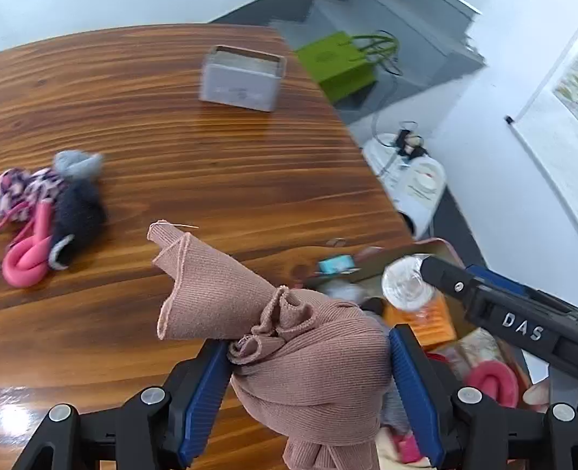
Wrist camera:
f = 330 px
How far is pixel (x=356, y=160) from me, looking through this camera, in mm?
It's about 444 mm away.
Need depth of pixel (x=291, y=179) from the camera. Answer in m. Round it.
Estimated at 0.39 m.
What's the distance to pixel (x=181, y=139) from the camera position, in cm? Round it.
Roughly 39 cm.
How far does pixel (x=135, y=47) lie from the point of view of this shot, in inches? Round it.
I'd estimate 20 in.
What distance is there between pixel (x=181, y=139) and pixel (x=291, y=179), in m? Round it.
0.15 m or so.
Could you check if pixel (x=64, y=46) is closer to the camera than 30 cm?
no
